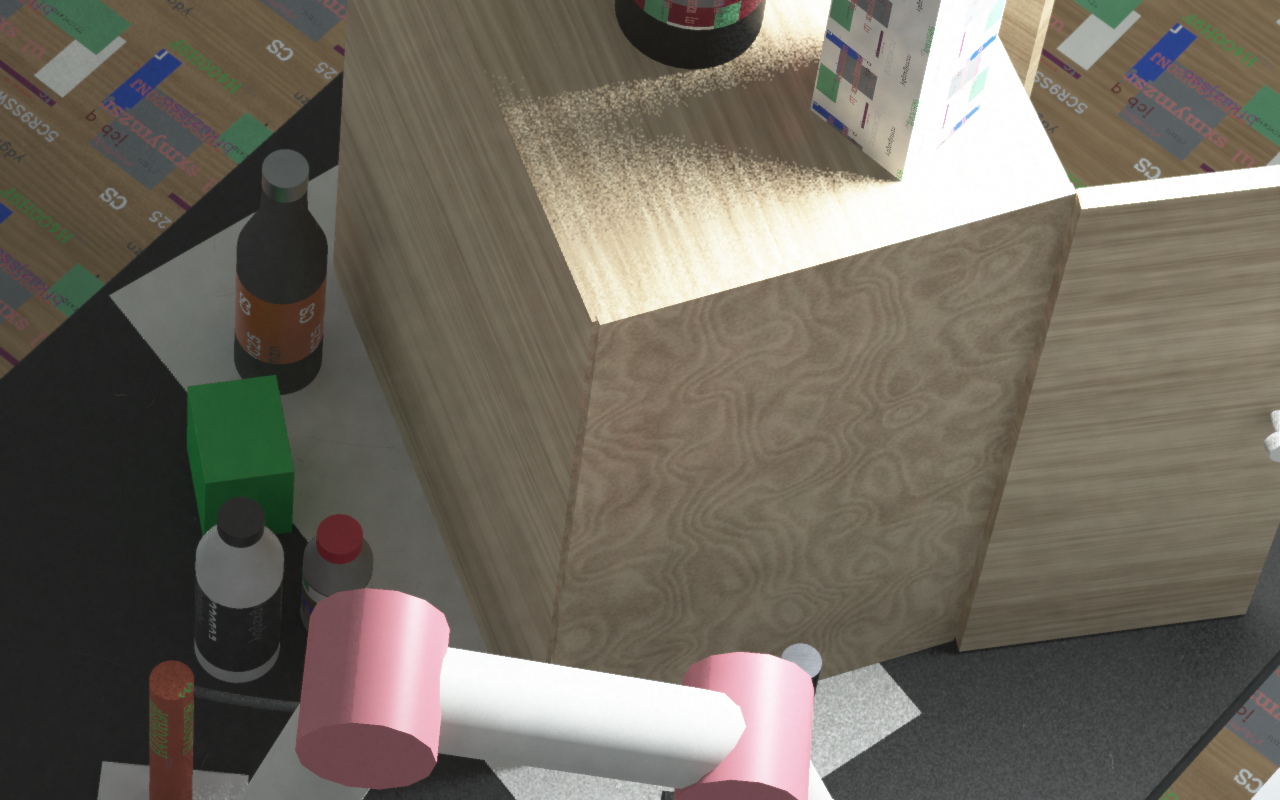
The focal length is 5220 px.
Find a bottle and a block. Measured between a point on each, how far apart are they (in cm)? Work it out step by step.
Bottle: at (281, 280), depth ~ 341.8 cm
Block: at (240, 449), depth ~ 342.1 cm
Offset in the image plane ~ 11.4 cm
Depth offset = 342.1 - 341.8 = 0.3 cm
Straight-line distance = sqrt(offset in the image plane**2 + depth offset**2) = sqrt(11.4**2 + 0.3**2) = 11.4 cm
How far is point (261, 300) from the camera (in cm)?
344.1
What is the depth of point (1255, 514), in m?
3.385
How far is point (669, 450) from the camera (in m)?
3.106
